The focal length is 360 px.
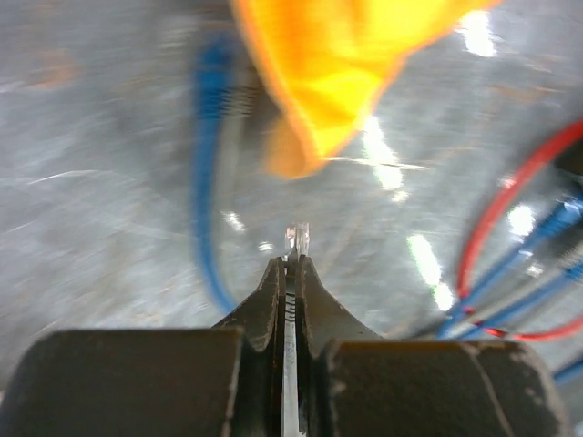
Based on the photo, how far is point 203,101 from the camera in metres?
0.174

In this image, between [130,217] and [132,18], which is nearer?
[132,18]

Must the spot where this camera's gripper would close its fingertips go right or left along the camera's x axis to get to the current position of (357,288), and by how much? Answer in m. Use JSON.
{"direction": "right", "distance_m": 0.044}

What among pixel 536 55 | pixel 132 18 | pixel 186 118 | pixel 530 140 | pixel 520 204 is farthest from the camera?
pixel 520 204

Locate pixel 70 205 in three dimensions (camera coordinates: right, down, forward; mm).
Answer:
(-115, -7, 180)

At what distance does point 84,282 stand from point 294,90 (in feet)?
0.521

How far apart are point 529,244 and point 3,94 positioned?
13.18 inches

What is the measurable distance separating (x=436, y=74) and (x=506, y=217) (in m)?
0.120

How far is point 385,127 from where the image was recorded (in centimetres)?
20.2

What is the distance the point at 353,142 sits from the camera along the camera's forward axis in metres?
0.201

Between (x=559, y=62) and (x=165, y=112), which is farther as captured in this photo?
(x=559, y=62)

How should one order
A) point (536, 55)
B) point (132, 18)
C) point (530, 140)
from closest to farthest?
point (132, 18), point (536, 55), point (530, 140)

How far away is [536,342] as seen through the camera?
0.326 meters

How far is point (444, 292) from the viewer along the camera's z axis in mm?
270

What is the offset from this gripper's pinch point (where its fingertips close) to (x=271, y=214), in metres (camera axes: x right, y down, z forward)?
(-0.013, -0.022, 0.059)

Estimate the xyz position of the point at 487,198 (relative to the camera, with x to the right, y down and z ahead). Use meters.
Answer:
(0.130, -0.015, 0.240)

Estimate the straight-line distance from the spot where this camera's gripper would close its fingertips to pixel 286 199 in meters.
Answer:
0.065

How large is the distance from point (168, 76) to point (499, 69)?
0.595 feet

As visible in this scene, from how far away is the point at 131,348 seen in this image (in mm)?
33

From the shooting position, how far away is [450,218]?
0.241 m

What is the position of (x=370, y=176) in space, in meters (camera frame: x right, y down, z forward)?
(0.044, -0.026, 0.213)

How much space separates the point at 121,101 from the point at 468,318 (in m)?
0.288

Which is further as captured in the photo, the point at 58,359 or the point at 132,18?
the point at 132,18

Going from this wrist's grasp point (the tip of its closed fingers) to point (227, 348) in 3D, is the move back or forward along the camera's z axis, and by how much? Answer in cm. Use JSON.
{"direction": "back", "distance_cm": 11.6}

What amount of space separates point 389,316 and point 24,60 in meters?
0.260

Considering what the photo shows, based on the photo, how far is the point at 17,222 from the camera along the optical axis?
0.178 meters

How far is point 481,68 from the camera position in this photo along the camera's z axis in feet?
0.656
